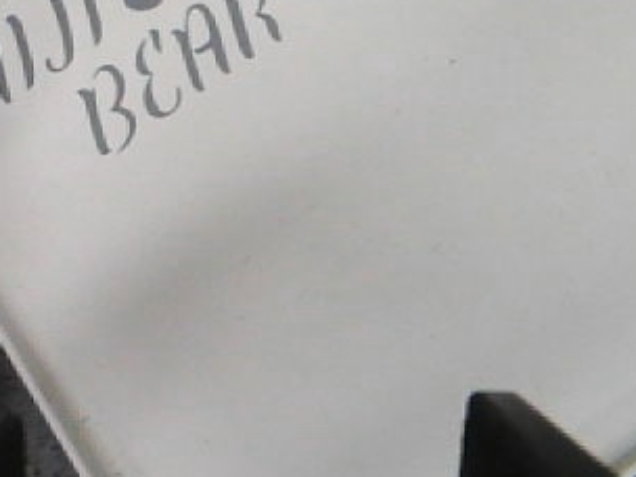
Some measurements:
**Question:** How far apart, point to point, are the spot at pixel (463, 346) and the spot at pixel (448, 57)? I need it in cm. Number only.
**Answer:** 10.0

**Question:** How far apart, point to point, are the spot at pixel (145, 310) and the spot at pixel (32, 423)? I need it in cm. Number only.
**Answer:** 5.3

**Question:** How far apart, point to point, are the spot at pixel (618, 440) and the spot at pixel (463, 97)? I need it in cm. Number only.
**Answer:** 12.2

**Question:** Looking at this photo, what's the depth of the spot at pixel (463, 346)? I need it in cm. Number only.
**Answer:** 33.9

